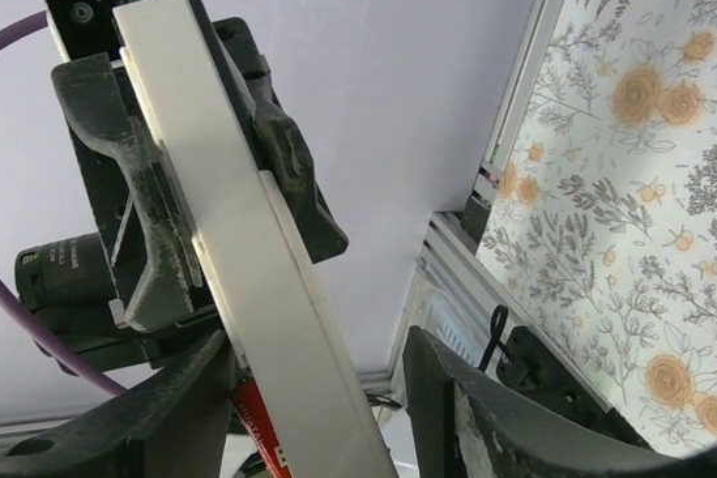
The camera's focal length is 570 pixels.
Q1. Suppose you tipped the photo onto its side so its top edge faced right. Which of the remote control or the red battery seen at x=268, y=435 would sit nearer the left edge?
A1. The red battery.

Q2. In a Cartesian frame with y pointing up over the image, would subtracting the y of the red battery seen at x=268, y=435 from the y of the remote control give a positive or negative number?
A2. Positive.

